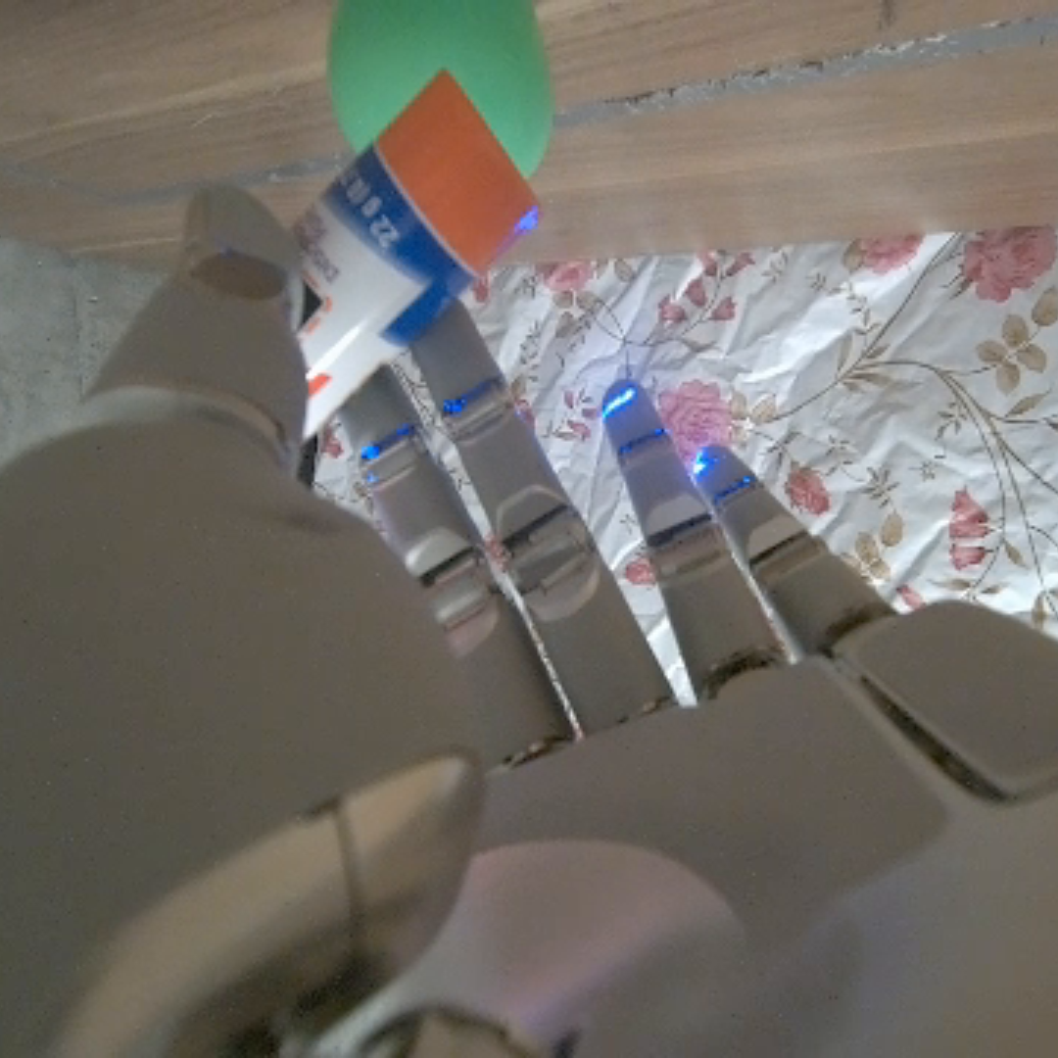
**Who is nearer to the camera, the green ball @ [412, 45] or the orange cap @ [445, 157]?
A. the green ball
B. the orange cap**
B.

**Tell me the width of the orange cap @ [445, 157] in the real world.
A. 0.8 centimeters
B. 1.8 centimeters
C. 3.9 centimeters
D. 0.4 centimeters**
B.

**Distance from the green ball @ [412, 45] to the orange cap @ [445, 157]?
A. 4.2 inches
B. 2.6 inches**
A.

